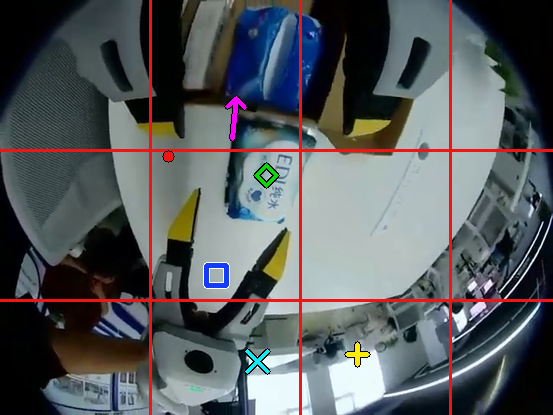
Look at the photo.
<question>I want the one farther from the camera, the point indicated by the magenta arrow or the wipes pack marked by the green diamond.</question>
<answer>wipes pack marked by the green diamond</answer>
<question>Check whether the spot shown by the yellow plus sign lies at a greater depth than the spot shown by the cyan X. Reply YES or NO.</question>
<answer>YES</answer>
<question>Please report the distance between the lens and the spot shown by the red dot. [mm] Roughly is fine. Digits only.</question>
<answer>249</answer>
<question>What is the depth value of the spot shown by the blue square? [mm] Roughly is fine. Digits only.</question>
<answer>444</answer>
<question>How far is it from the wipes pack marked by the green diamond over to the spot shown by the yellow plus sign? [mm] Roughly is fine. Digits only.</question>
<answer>5161</answer>
